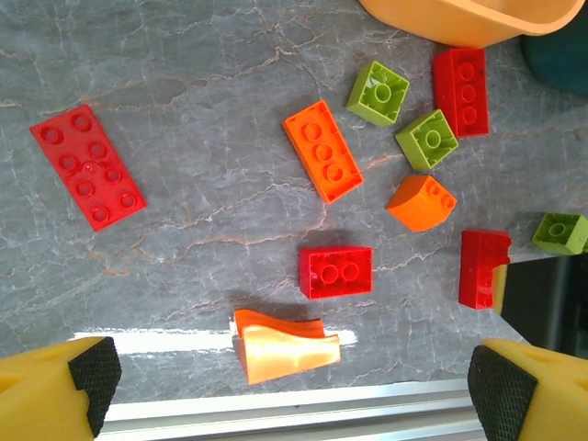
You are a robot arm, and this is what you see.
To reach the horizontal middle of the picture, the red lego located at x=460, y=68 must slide left.
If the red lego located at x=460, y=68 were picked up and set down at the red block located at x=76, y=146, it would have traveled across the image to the left.
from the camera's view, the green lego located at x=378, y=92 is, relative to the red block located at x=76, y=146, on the right.
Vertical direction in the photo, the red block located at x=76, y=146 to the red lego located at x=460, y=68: up.
